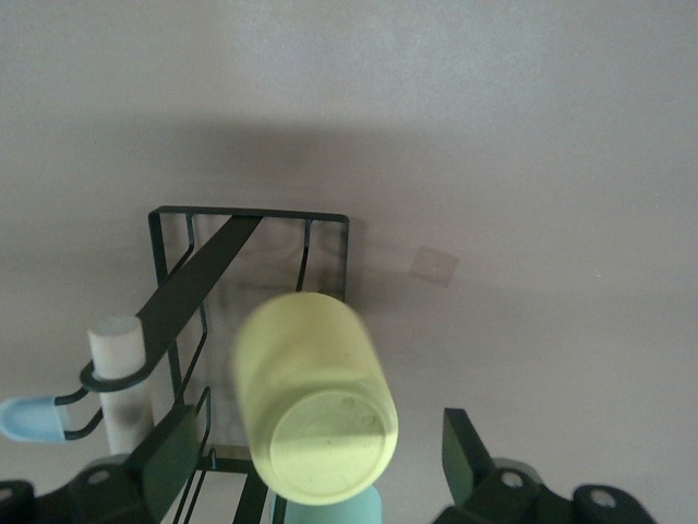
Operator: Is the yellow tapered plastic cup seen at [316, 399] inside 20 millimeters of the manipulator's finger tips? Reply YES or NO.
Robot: YES
